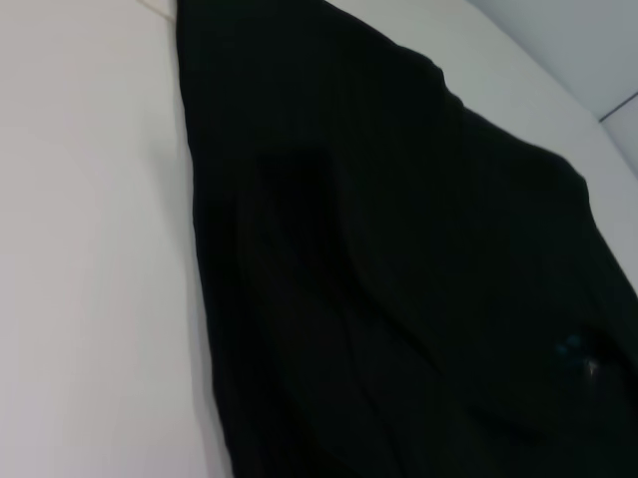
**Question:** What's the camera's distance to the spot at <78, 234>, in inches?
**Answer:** around 7.7 inches

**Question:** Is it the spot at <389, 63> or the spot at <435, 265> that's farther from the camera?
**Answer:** the spot at <389, 63>

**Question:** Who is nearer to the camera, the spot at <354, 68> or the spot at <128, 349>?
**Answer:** the spot at <128, 349>

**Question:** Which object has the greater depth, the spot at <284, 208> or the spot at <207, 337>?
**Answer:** the spot at <284, 208>

